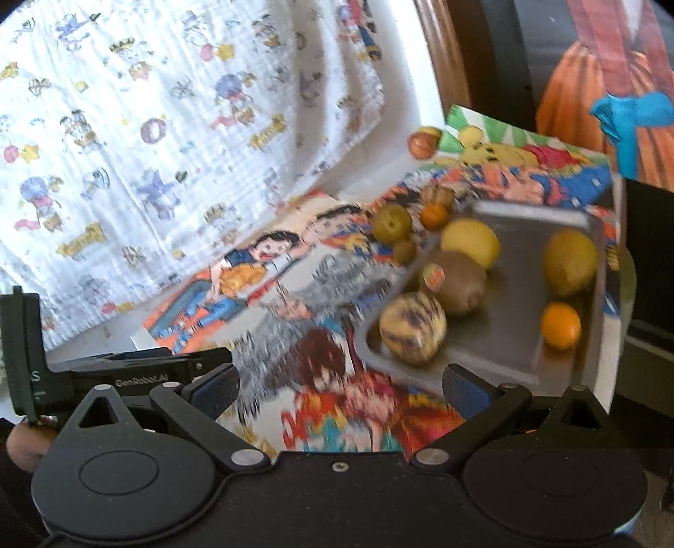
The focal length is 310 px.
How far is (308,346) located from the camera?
11.30 inches

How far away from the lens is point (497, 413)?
68 mm

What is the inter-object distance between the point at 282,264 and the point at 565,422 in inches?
16.09

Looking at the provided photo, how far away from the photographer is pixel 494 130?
56.7 cm

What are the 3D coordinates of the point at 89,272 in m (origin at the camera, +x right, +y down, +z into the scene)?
(-0.335, -0.024, 0.320)

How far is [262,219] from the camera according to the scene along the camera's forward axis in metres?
0.48

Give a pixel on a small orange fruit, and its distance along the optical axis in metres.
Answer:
(434, 215), 0.380 metres

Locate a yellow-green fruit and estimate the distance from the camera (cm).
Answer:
[571, 264], 21.6 cm

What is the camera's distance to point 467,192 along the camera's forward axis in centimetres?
45.1

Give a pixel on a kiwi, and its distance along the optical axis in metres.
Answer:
(457, 287), 0.251 metres

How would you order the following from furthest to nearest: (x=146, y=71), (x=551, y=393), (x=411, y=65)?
(x=411, y=65)
(x=146, y=71)
(x=551, y=393)

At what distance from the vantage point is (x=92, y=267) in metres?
0.32

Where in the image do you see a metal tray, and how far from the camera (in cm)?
(506, 333), 24.1 cm

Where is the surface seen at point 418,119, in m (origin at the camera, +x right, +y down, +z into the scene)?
(0.190, -0.420, 0.673)

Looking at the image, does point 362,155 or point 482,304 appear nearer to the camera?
point 482,304

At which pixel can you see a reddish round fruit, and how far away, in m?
[423, 142], 0.598 m

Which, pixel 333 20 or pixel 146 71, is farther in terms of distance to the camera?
pixel 333 20

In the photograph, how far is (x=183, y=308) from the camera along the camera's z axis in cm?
40.7

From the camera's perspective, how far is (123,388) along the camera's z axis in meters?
0.15

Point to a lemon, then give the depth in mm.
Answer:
(470, 243), 286 mm

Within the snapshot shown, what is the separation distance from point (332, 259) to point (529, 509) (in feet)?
1.24

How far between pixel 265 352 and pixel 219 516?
0.870 feet

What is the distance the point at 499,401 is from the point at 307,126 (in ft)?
1.69
